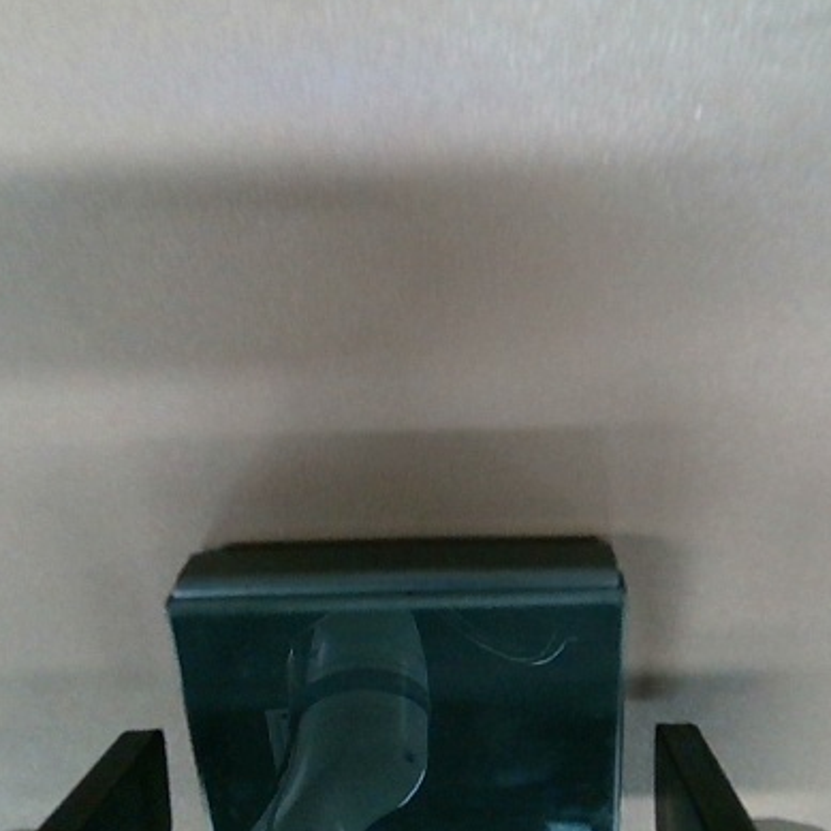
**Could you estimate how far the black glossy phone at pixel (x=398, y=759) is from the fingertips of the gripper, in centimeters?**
The straight-line distance between the gripper tips and the black glossy phone at pixel (x=398, y=759) is 3.5 cm.

